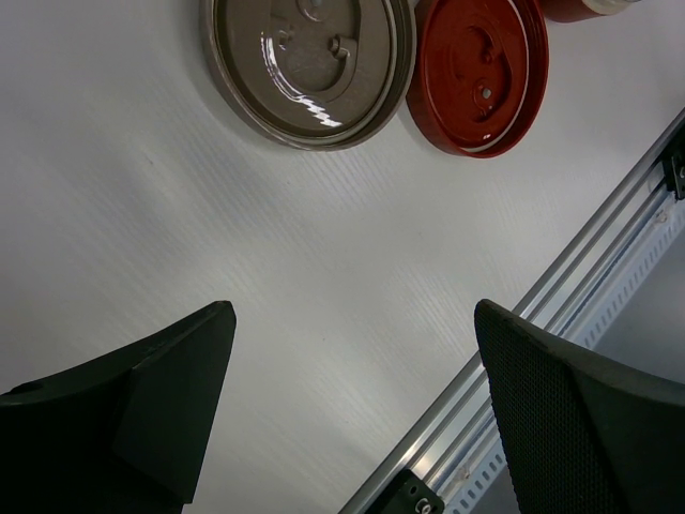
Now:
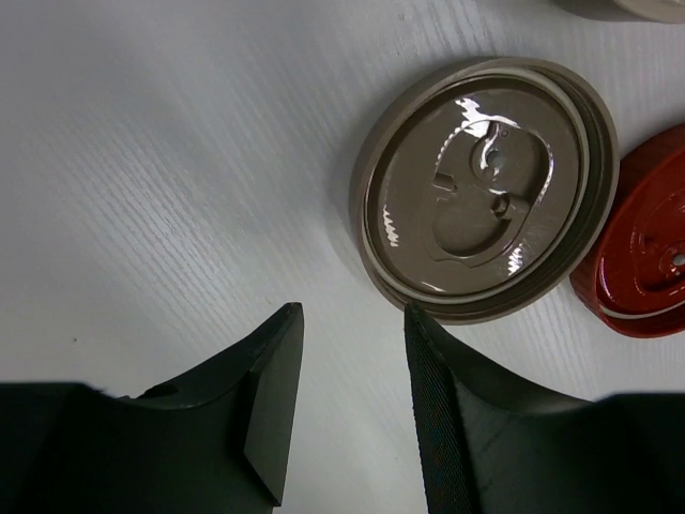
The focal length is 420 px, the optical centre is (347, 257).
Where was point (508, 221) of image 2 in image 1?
[344, 58]
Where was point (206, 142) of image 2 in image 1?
out of view
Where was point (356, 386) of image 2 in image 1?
[262, 254]
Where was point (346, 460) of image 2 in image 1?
[276, 351]
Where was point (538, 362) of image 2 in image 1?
[417, 209]
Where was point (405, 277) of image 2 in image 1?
[273, 115]
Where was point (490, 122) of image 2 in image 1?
out of view
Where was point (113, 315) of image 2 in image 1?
out of view
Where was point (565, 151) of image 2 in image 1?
out of view
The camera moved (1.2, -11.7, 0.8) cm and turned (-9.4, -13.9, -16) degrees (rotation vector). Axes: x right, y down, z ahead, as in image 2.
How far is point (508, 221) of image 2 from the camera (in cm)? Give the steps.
In image 1: (344, 58)
Lens distortion: small
Corrected for the turn = (344, 58) rotated by (9.4, 13.9, 16) degrees = (527, -23)
Shift in y = -23 - 221 = -244 px
Pixels from centre = -23 - 257 = -280 px
Depth = (focal length * move down - pixels from centre * move ahead) / shift = (420 * (-11.7) - (-280) * 0.8) / (-244) = (-4914 - (-224)) / (-244) = -4690 / (-244) = 19.2 cm
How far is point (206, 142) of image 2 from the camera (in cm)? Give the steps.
In image 1: out of view, so can't triangulate
Depth ≈ 15.6 cm
